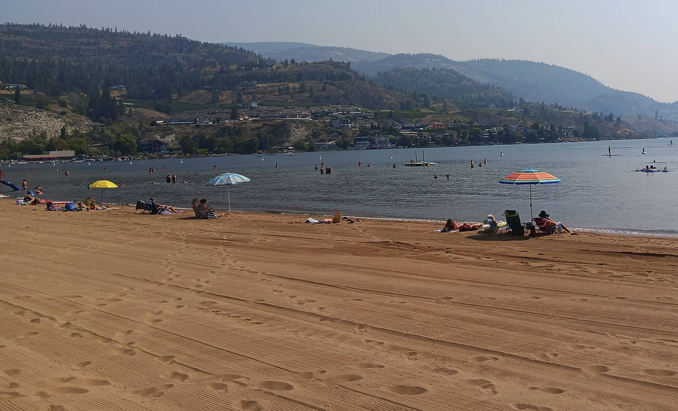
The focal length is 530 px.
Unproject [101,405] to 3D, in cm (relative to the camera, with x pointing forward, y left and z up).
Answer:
(550, 246, -207)

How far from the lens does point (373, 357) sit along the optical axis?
6660 millimetres

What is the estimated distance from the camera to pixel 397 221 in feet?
79.3

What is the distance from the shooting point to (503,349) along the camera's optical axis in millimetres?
6887

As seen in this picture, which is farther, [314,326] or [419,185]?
[419,185]

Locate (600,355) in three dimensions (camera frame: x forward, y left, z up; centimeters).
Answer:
(662, -325, -187)

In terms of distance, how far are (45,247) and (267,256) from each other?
23.3 ft

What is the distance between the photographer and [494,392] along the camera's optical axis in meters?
5.65

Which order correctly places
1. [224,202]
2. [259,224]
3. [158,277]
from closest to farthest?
[158,277], [259,224], [224,202]

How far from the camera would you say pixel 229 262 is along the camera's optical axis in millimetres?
13328

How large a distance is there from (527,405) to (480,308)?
3.50 metres

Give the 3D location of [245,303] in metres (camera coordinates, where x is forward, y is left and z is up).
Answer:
(9.28, 1.63, -1.71)

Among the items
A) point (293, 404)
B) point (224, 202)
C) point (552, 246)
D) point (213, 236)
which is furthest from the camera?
point (224, 202)

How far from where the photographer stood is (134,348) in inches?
278

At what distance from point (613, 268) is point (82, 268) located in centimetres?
1233

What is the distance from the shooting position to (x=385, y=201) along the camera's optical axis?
120ft

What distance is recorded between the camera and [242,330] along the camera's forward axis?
7.78m

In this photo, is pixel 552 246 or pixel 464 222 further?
pixel 464 222

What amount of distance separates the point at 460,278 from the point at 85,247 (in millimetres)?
11337

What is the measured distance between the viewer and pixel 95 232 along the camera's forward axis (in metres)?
19.8

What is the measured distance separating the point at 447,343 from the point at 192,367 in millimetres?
3301

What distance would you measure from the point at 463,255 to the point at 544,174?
645 cm

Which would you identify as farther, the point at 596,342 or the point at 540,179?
the point at 540,179
